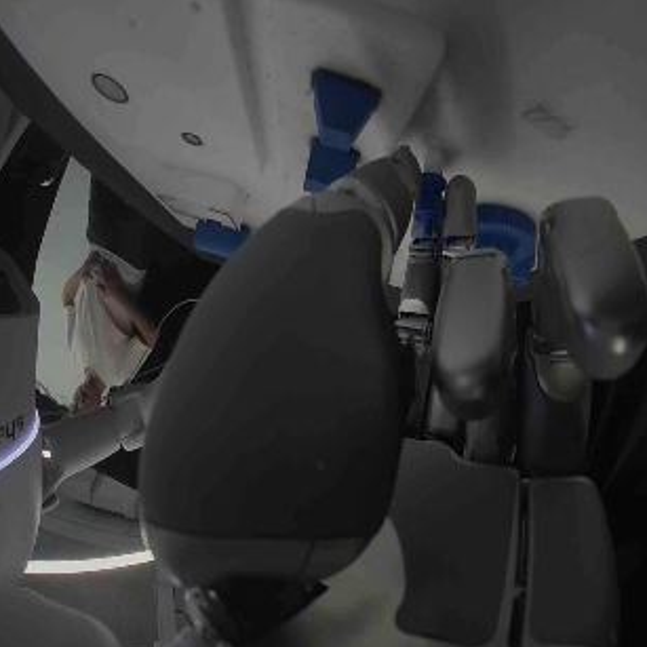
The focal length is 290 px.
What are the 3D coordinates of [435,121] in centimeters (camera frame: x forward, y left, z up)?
(9.5, -4.4, 6.5)

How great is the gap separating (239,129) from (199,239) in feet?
0.639

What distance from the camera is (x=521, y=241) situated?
0.135m

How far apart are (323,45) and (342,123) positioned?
2.1 cm

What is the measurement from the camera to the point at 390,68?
0.232 feet

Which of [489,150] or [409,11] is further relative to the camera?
[489,150]

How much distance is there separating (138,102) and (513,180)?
19.4 cm

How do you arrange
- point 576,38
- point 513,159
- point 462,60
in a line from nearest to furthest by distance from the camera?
1. point 576,38
2. point 462,60
3. point 513,159

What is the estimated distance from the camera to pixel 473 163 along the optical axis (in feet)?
0.360

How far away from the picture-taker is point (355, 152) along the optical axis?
0.382 feet

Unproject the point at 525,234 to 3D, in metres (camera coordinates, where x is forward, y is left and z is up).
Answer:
(0.130, -0.113, 0.037)

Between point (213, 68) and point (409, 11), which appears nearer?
point (409, 11)

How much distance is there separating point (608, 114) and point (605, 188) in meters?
0.046

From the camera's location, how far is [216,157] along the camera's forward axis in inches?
6.06

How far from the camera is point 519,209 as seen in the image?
0.128 metres

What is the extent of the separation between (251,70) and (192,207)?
145 millimetres

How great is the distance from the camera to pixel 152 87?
10.0 cm

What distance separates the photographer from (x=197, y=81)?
3.67 inches

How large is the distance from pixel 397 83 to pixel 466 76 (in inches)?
0.97

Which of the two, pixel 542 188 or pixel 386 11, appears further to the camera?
pixel 542 188

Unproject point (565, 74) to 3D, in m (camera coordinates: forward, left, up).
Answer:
(0.052, -0.074, 0.061)

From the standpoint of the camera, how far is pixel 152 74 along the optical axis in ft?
0.301

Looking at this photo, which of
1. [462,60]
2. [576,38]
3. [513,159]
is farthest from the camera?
[513,159]
